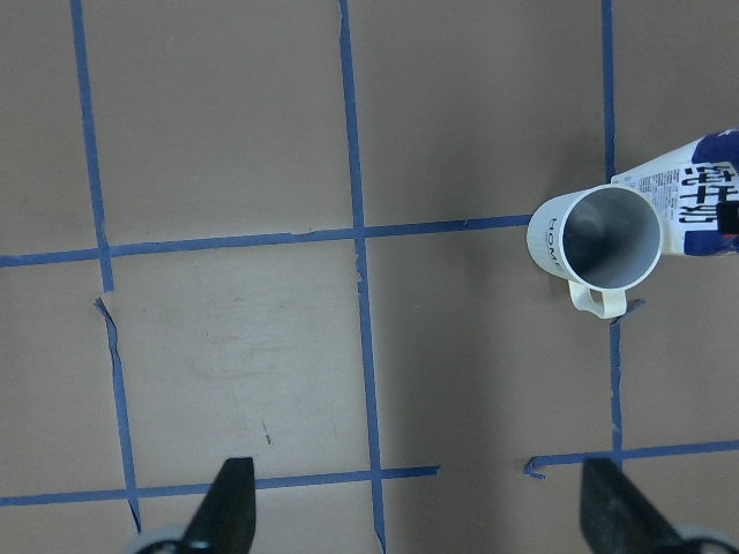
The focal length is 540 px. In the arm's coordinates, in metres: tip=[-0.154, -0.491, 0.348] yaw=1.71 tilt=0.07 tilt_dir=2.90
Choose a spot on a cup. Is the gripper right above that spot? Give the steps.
Cup: at (596, 237)
Where the gripper would land: (379, 321)
Offset right in the image ≈ 0.205 m
Offset up in the image ≈ 0.077 m
Image right, in the arm's axes = (cos(yaw), sin(yaw)) = (cos(1.71), sin(1.71)) = (-0.139, 0.990)
Image up, in the arm's axes = (-sin(yaw), cos(yaw)) = (-0.990, -0.139)
Move = offset right × image right + offset up × image up = 0.205 × (-0.139, 0.990) + 0.077 × (-0.990, -0.139) = (-0.105, 0.192) m
Goal = tip + move = (-0.154, -0.491) + (-0.105, 0.192) = (-0.259, -0.299) m
Length of the move = √((-0.105)² + 0.192²) = 0.219 m
Lined up (within 0.02 m)? 0.219 ≥ 0.02, so no
